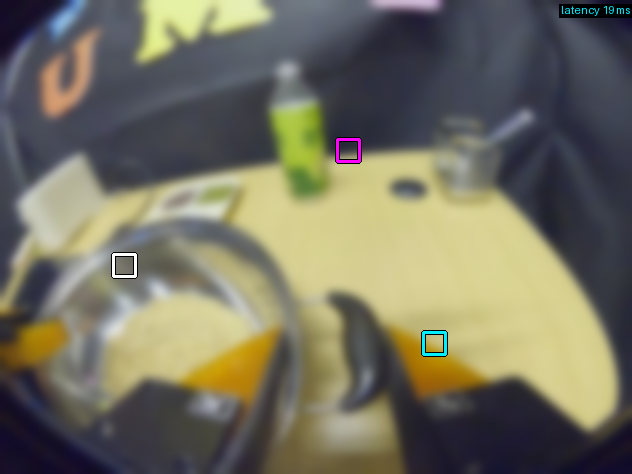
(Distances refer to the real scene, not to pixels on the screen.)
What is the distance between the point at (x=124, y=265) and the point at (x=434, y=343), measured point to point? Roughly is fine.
31 centimetres

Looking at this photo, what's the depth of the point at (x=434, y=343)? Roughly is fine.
17 centimetres

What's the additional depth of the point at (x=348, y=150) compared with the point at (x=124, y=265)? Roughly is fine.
36 centimetres

